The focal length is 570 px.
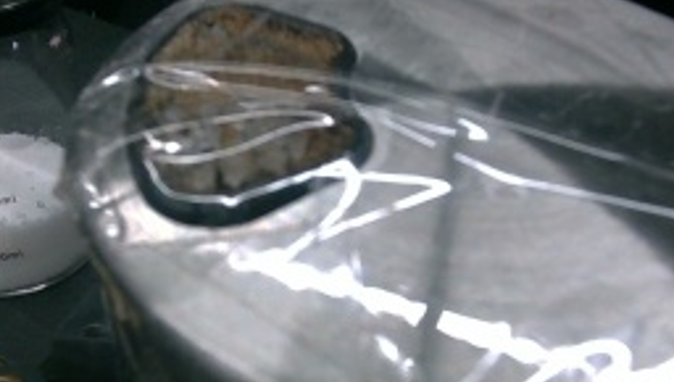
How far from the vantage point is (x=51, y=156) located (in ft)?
0.64

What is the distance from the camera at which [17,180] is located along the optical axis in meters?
0.19

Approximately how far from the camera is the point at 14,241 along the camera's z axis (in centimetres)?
19.2

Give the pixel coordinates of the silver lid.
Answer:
(467, 222)

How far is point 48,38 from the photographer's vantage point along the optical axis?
19.1cm

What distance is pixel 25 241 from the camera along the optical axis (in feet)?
0.63
